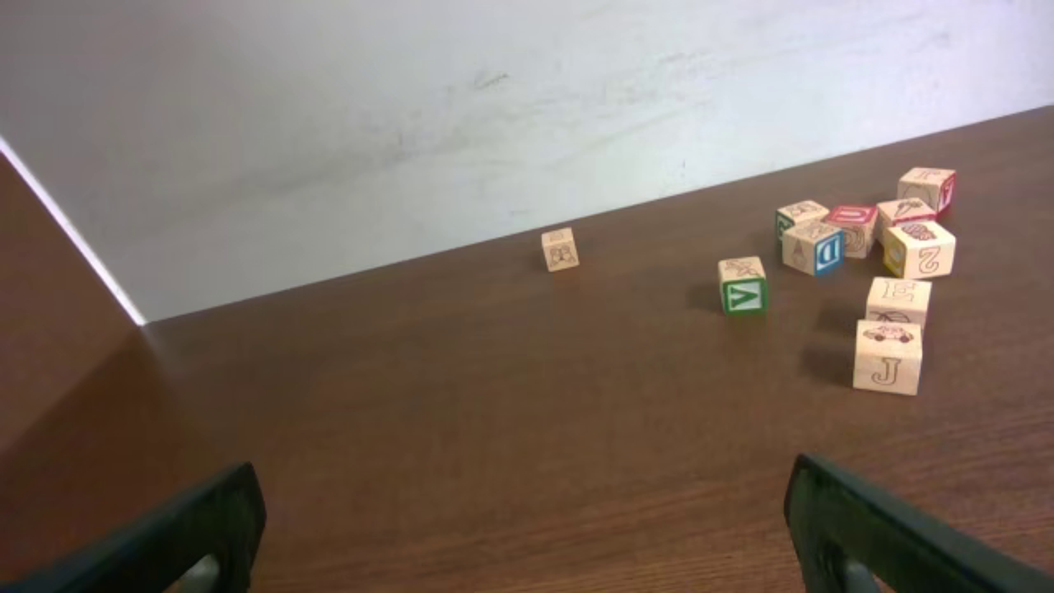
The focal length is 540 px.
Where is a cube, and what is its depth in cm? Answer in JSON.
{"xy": [886, 368], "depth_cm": 29.3}
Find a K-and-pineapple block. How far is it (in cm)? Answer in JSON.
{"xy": [741, 272], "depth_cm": 39.0}
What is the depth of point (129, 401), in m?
0.524
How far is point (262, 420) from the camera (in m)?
0.433
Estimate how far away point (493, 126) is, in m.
0.576
